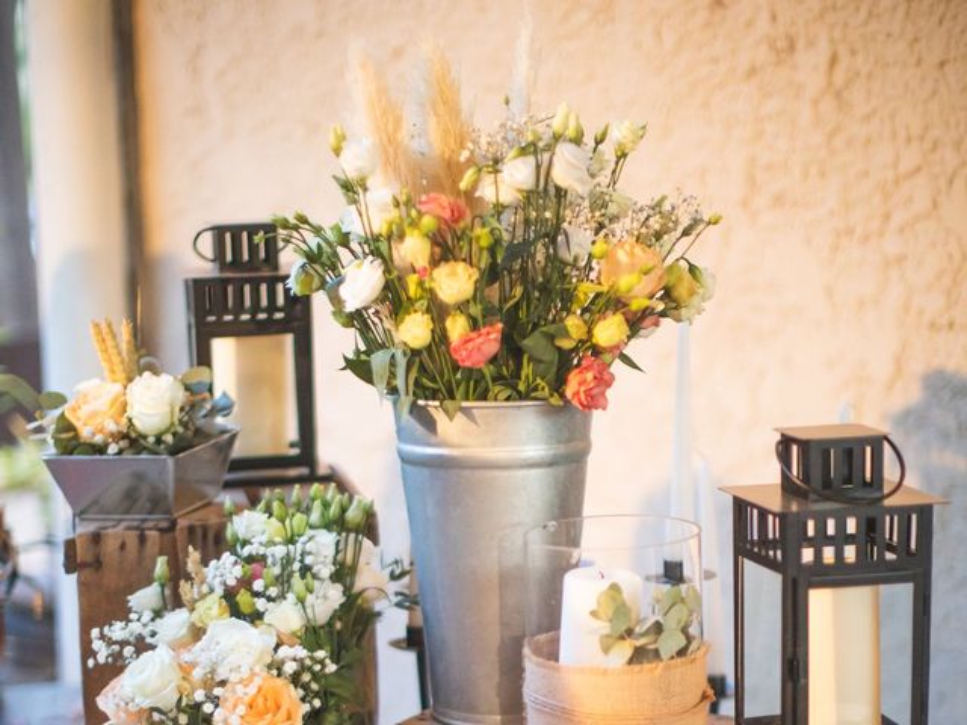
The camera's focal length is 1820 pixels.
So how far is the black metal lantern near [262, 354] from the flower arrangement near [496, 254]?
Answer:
0.50 m.
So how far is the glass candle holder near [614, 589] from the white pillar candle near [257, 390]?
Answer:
0.64 m.
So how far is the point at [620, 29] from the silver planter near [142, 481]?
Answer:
0.99 m.
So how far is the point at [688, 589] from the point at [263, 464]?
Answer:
0.65 m.
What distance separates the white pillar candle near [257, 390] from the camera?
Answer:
2.03 m.
